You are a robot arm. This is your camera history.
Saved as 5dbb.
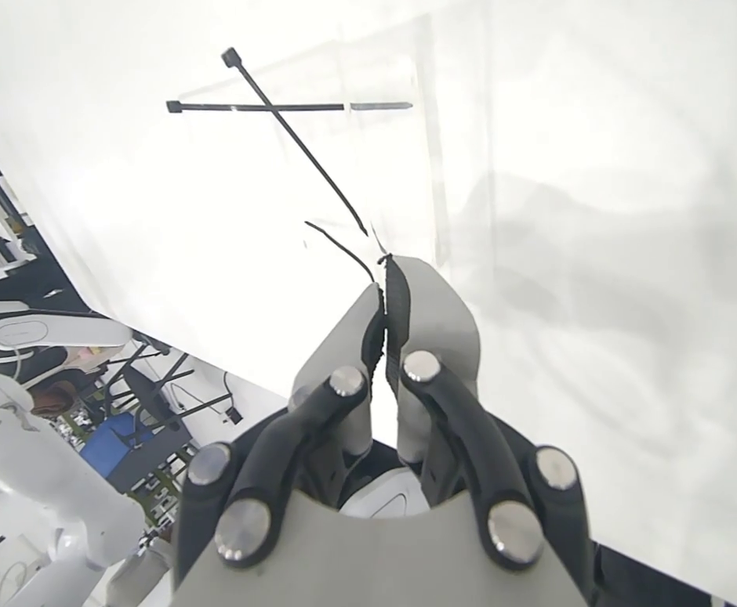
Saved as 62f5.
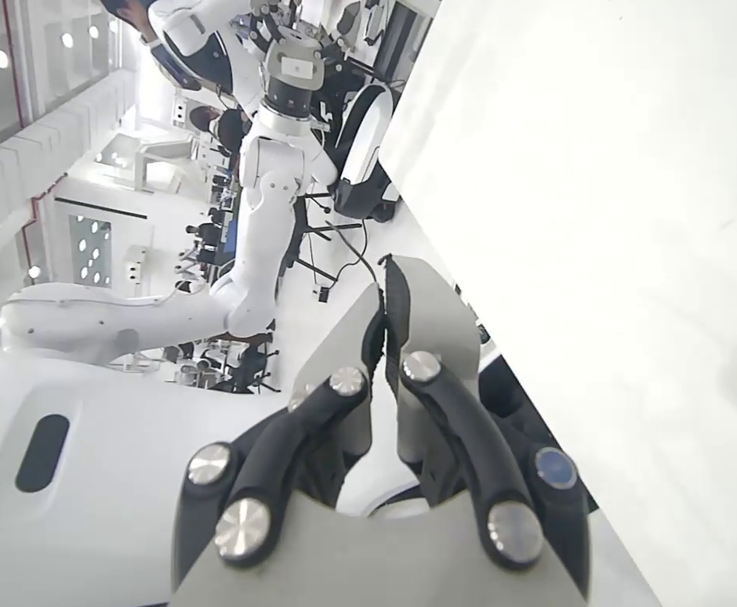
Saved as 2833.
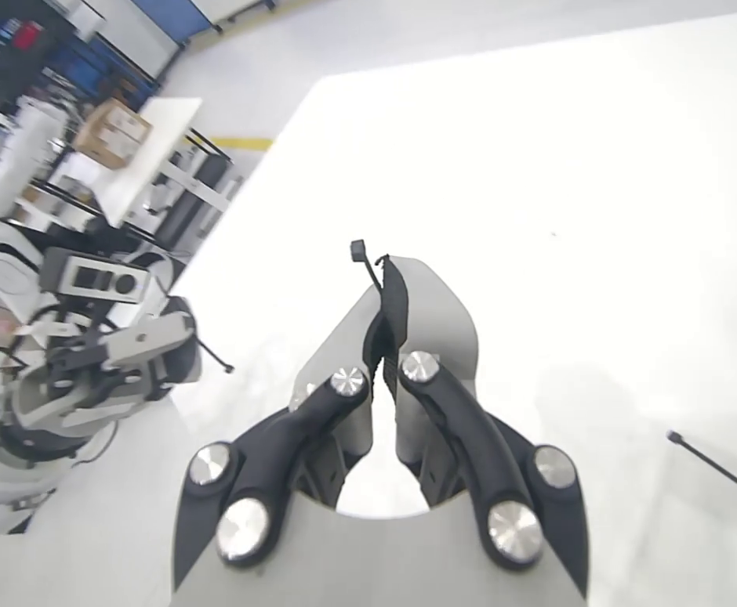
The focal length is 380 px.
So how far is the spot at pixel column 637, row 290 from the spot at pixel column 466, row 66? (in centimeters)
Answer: 35.3
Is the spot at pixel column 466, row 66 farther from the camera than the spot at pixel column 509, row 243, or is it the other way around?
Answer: spot at pixel column 466, row 66
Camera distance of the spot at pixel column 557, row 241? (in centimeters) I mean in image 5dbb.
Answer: 12.5
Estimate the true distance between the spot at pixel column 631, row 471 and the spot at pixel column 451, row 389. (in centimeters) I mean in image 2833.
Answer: 19.2
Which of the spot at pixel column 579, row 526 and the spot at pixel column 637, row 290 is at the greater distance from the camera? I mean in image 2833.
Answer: spot at pixel column 637, row 290
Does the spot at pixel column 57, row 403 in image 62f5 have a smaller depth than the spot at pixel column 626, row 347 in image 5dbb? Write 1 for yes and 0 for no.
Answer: 0
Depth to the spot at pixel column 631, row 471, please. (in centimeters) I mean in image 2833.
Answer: 19.6
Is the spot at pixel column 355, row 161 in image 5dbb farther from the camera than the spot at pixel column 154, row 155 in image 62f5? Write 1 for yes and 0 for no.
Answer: 0
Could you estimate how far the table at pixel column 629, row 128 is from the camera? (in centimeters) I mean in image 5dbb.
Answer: 9.8
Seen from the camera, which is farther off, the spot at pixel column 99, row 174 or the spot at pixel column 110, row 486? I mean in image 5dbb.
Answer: spot at pixel column 110, row 486
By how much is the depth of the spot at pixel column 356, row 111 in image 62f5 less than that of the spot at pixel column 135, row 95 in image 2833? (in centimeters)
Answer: 211.1
